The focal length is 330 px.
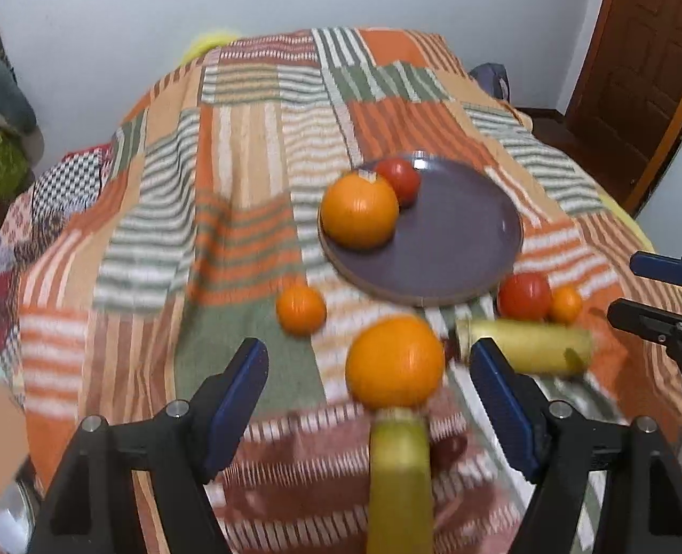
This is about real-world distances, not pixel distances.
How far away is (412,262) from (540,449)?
22.7 cm

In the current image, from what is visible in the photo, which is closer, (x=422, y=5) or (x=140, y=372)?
(x=140, y=372)

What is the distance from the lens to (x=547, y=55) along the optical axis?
1345 mm

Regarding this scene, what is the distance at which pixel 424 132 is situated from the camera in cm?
40.9

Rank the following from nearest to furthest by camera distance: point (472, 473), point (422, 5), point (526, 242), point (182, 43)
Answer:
point (472, 473), point (526, 242), point (182, 43), point (422, 5)

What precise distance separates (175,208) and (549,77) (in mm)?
2228

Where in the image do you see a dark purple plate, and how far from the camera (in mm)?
[454,254], 281 mm

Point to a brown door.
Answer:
(652,46)

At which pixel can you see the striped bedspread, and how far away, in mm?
[242,190], 349 mm

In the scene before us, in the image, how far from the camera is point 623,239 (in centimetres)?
29.0

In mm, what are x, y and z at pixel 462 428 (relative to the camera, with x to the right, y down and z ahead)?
(77, 100, 188)

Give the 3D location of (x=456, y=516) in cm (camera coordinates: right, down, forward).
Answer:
(6.5, 14.6, 15.0)

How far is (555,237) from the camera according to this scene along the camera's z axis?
29.2cm

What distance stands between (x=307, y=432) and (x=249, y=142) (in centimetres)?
34.7

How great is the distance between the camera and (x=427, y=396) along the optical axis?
182 mm

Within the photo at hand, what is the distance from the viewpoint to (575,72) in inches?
55.70

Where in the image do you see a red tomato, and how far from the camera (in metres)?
(399, 179), 0.294 metres

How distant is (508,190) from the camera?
1.103 ft

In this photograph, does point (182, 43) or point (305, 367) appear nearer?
point (305, 367)

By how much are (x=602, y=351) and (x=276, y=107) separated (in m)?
0.48

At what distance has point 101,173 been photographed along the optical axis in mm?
582
